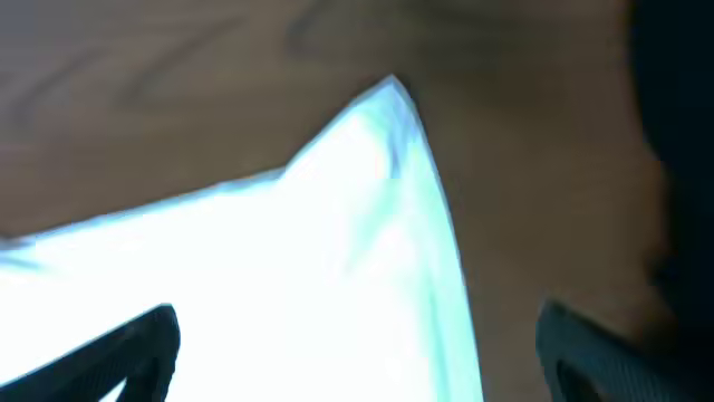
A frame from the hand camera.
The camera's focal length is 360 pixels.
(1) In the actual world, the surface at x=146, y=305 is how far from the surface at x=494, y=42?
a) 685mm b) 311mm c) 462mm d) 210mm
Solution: b)
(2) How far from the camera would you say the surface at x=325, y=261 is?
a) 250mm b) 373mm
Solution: a)
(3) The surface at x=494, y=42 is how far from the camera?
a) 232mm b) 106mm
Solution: a)
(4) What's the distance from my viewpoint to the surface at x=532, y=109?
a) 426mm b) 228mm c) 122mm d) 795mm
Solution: b)
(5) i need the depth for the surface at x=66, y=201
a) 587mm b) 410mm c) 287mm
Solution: c)
